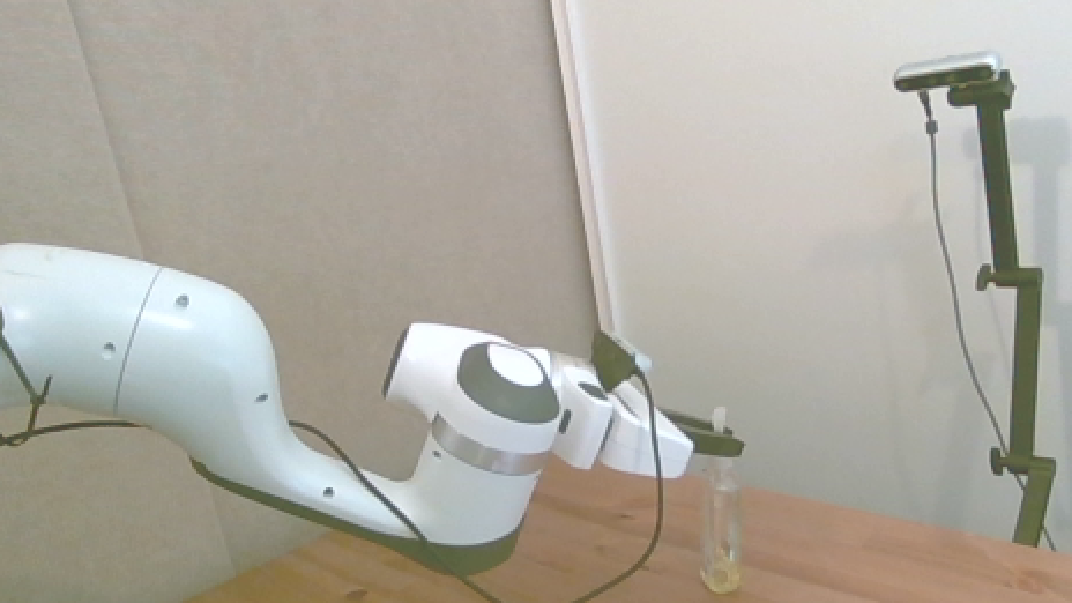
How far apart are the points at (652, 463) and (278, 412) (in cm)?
32.7
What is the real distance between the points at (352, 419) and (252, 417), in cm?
5.8
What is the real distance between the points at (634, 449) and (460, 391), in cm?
16.3
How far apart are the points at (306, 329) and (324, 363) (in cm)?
2.7
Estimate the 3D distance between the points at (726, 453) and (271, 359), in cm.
48.4
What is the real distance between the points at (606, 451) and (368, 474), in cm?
22.9
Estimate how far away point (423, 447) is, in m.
0.63
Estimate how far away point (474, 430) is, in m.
0.68
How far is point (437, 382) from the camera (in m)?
0.74
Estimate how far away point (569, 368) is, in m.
0.72
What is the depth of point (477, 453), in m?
0.67
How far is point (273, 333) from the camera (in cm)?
53.1
